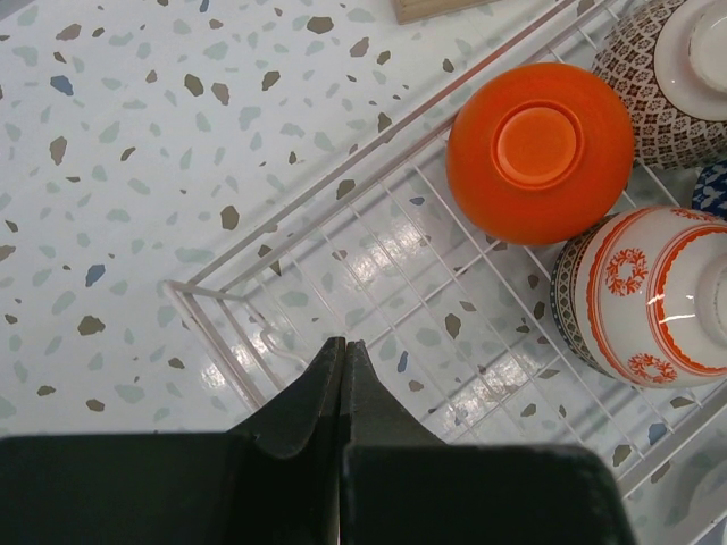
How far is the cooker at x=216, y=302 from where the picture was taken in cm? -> Not in frame
How distant is the surface at x=459, y=240 from the surface at x=604, y=526 in cm? -> 32.0 cm
At which pixel can you see an orange bowl, and how far away, in cm? -> x=540, y=152, 23.4 cm
